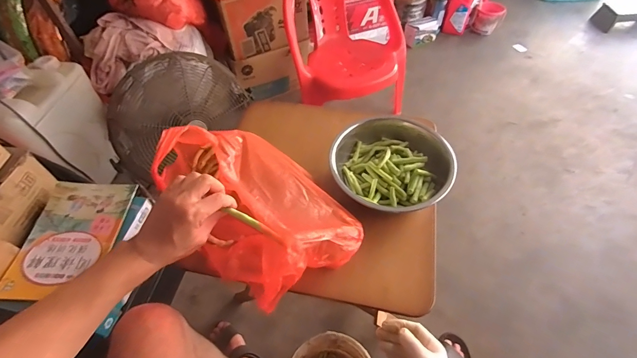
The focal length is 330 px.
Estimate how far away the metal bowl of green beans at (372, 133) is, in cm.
65.5
